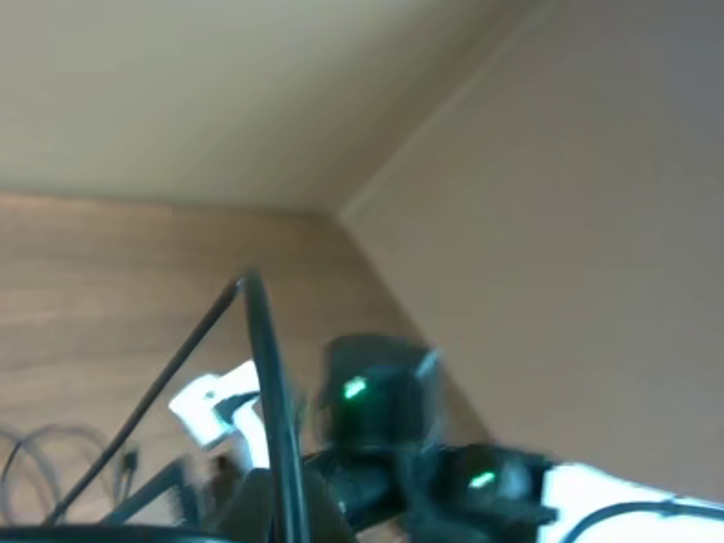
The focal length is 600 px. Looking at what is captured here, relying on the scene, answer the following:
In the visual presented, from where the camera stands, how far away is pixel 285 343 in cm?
79.5

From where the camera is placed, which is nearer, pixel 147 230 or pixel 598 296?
pixel 147 230

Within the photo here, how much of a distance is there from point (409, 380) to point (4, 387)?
36.6 cm

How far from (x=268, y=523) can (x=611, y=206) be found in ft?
3.130

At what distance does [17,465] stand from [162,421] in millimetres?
150

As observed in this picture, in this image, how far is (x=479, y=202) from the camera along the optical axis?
1.040m

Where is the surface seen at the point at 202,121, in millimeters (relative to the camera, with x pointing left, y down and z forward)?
(204, -190, 744)

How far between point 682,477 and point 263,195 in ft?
2.456

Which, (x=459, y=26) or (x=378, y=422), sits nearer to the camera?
(x=378, y=422)

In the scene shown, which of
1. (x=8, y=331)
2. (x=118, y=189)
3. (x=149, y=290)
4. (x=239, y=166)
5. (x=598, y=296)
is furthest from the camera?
(x=598, y=296)

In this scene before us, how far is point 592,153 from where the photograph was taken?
3.112ft

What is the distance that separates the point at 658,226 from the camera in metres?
0.906

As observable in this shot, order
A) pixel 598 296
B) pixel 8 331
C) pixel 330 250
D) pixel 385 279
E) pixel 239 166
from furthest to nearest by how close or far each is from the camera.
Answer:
pixel 385 279, pixel 330 250, pixel 598 296, pixel 239 166, pixel 8 331

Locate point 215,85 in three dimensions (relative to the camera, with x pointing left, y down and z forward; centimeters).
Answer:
(17.8, -22.5, 70.8)

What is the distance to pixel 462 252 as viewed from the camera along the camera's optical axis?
1056 mm

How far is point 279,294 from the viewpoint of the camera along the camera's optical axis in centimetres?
86.3

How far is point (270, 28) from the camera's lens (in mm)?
691

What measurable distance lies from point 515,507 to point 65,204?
1.963 feet

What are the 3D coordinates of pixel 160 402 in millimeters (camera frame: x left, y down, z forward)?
(209, 136, 592)

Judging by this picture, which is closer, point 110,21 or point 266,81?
point 110,21

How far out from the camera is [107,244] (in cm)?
68.6

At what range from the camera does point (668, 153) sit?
2.950 ft

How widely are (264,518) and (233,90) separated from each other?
724 millimetres
